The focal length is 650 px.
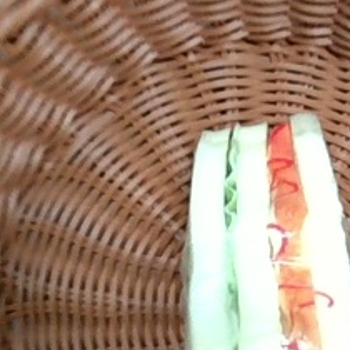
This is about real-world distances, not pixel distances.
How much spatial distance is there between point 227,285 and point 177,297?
0.075 meters

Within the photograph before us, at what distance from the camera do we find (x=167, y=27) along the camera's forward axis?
0.876 feet

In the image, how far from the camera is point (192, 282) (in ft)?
0.662

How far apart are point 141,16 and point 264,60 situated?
53 mm

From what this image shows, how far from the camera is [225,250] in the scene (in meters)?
0.207

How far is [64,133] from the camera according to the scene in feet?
0.913

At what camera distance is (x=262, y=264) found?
197 mm

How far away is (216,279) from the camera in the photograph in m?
0.200

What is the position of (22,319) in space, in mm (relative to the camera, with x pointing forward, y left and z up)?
(275, 63, -61)

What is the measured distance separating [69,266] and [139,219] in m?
0.035

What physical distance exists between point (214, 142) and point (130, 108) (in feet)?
0.162

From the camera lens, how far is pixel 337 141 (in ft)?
0.875

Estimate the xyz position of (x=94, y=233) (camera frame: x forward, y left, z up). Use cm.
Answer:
(27.4, 3.3, -2.5)

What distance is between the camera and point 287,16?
26.5 centimetres

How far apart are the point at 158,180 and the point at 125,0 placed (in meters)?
0.069

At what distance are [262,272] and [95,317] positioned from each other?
102 mm

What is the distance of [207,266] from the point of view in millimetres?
205

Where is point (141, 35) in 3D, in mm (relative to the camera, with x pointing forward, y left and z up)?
(268, 12, 53)
